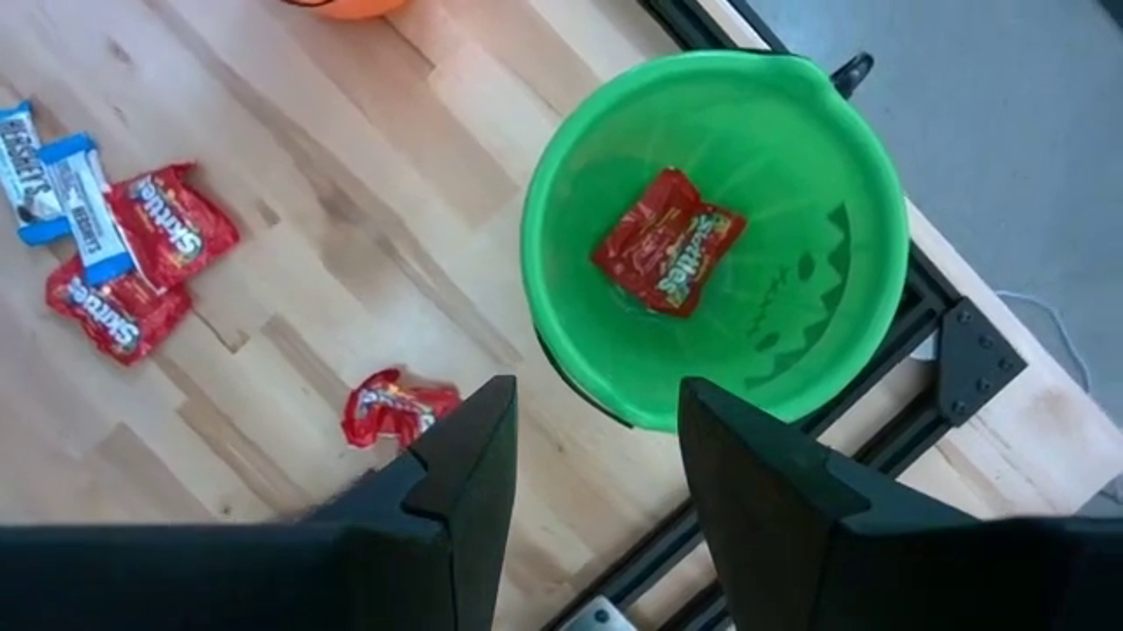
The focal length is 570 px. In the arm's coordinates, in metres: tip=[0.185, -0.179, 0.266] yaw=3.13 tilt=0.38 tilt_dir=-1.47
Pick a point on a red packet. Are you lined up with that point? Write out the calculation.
Red packet: at (667, 237)
Going straight down, the gripper lands at: (597, 359)
Gap right in the image ≈ 0.046 m
Gap up in the image ≈ 0.071 m
Image right, in the arm's axes = (cos(yaw), sin(yaw)) = (cos(3.13), sin(3.13)) = (-1.000, 0.012)
Image up, in the arm's axes = (-sin(yaw), cos(yaw)) = (-0.012, -1.000)
Move = gap right × image right + gap up × image up = 0.046 × (-1.000, 0.012) + 0.071 × (-0.012, -1.000) = (-0.047, -0.070) m
Target = tip + move = (0.185, -0.179) + (-0.047, -0.070) = (0.138, -0.249) m
Distance to move = √((-0.047)² + (-0.070)²) = 0.084 m
Lined up (within 0.02 m)? 0.084 ≥ 0.02, so no
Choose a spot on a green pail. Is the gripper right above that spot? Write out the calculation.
Green pail: at (825, 283)
Going straight down, the gripper lands at: (597, 359)
Gap right in the image ≈ 0.117 m
Gap up in the image ≈ 0.037 m
Image right, in the arm's axes = (cos(yaw), sin(yaw)) = (cos(3.13), sin(3.13)) = (-1.000, 0.012)
Image up, in the arm's axes = (-sin(yaw), cos(yaw)) = (-0.012, -1.000)
Move = gap right × image right + gap up × image up = 0.117 × (-1.000, 0.012) + 0.037 × (-0.012, -1.000) = (-0.117, -0.036) m
Target = tip + move = (0.185, -0.179) + (-0.117, -0.036) = (0.068, -0.215) m
Distance to move = √((-0.117)² + (-0.036)²) = 0.122 m
Lined up (within 0.02 m)? 0.122 ≥ 0.02, so no
